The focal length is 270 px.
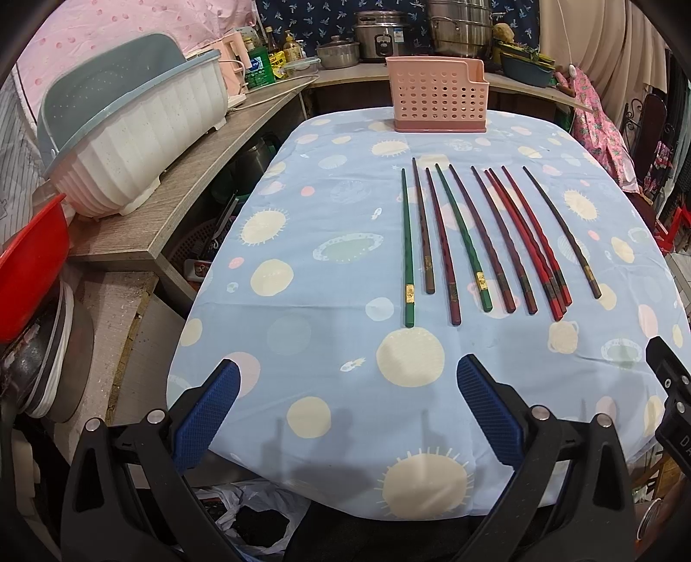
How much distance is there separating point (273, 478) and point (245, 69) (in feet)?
3.275

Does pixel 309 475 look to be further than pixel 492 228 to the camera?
No

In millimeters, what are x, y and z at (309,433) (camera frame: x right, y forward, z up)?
(-28, 177, -117)

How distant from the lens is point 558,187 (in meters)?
0.287

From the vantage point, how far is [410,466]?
0.152 meters

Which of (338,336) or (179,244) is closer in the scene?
(338,336)

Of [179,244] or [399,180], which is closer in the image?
[399,180]

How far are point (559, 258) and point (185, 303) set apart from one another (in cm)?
54.2

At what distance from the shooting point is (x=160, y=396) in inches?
12.40

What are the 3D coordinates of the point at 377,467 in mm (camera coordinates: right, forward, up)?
(22, 155, -134)

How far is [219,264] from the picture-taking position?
0.302 meters

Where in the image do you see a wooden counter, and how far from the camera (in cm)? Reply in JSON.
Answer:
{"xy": [181, 181], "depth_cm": 33.8}

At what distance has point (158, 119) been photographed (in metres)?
0.293

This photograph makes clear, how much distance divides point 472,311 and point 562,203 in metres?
0.241

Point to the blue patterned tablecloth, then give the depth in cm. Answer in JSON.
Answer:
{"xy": [328, 302], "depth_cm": 24.5}

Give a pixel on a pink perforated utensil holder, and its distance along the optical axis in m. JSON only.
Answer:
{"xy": [437, 94], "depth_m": 0.362}

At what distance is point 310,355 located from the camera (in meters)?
0.216

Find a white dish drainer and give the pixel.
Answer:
(130, 130)

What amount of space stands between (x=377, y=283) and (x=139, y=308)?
34.1 cm

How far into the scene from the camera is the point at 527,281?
21.3 cm

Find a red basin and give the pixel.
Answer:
[30, 285]

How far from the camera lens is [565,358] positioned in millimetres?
166
